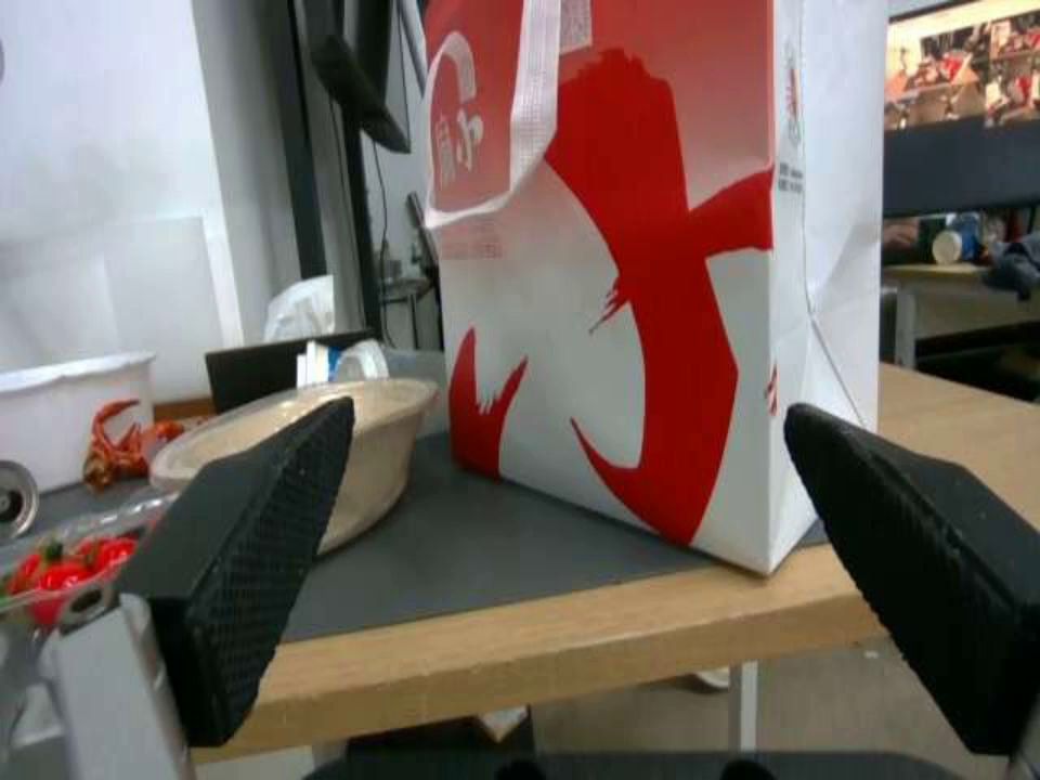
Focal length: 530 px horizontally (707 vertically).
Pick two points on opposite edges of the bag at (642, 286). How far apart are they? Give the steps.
True span: about 30.0 cm
Opposite edges: (442, 286), (878, 286)
Span in pixels = 878 - 442 = 436 px
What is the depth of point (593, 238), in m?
0.297
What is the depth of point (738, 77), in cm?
22.9
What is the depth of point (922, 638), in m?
0.085
